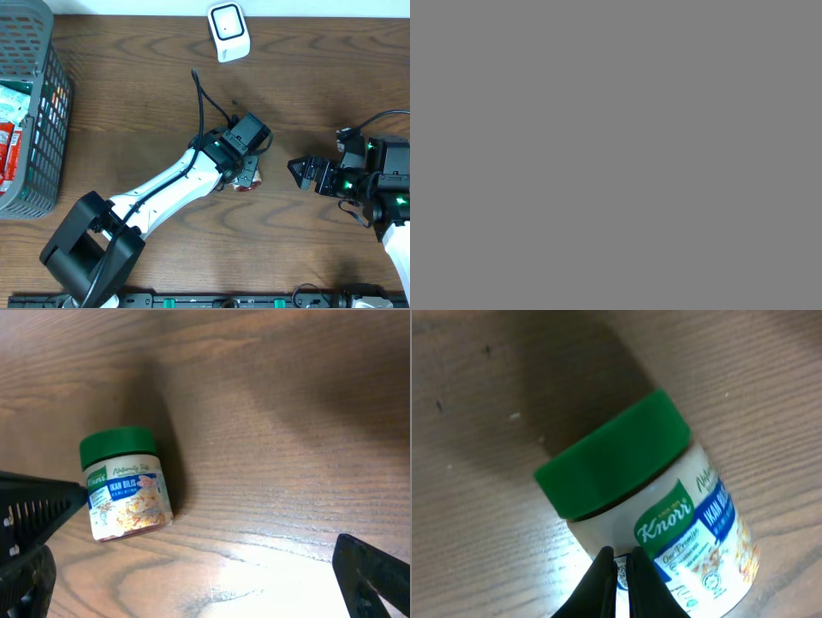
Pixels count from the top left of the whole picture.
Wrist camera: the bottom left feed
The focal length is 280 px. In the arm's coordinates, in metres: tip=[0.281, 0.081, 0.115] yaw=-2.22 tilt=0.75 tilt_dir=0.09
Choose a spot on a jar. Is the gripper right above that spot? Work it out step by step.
Jar: pixel (133, 514)
Going straight down, the gripper lands at: (279, 525)
Offset right in the image ≈ -0.092 m
Offset up in the image ≈ 0.008 m
Image right, in the arm's axes = (cos(yaw), sin(yaw)) = (cos(-2.22), sin(-2.22)) = (-0.605, -0.797)
Image up, in the arm's axes = (-sin(yaw), cos(yaw)) = (0.797, -0.605)
Move = offset right * image right + offset up * image up = -0.092 * (-0.605, -0.797) + 0.008 * (0.797, -0.605) = (0.062, 0.068) m
New position = tip + move = (0.281, 0.081) + (0.062, 0.068) = (0.343, 0.149) m
Length of the move = sqrt(0.062^2 + 0.068^2) = 0.092 m
Lined up (within 0.02 m)? 0.092 >= 0.02, so no
